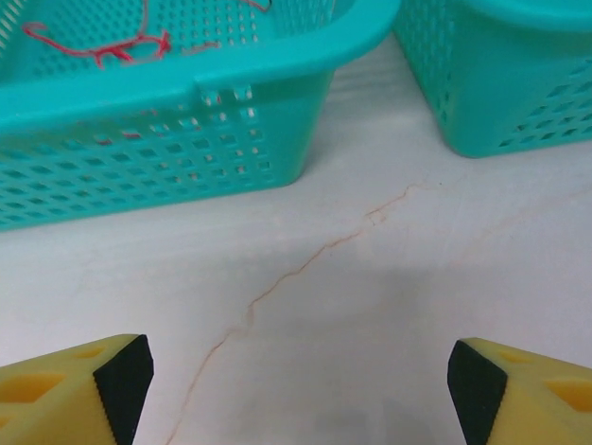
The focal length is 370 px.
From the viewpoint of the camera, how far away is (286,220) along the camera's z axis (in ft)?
0.626

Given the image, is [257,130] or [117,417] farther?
[257,130]

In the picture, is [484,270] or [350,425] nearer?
[350,425]

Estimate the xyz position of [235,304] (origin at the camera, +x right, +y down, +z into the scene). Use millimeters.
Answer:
(-28, 37, 170)

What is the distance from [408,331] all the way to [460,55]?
0.114 metres

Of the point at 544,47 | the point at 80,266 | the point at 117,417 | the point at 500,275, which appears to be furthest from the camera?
the point at 80,266

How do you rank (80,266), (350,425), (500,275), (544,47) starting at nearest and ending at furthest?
(544,47) < (350,425) < (500,275) < (80,266)

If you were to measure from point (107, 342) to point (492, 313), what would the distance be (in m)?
0.148

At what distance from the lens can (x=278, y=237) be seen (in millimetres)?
186

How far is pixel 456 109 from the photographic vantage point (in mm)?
173

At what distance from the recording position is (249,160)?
0.160 metres

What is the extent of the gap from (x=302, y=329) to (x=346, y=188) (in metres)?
0.077

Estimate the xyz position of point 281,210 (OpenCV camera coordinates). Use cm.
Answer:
(-0.8, -0.6, 19.4)

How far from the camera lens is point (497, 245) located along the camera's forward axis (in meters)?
0.174

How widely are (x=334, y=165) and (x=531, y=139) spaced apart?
99 mm

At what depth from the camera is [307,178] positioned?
203 mm

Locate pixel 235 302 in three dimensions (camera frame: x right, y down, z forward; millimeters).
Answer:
(-28, 37, 171)

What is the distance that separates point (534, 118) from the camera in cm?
16.2

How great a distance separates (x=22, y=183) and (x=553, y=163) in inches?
9.89

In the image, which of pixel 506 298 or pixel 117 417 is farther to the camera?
pixel 506 298

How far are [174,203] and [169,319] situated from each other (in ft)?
0.200

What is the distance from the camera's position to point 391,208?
189mm

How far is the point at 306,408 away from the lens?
0.480 feet
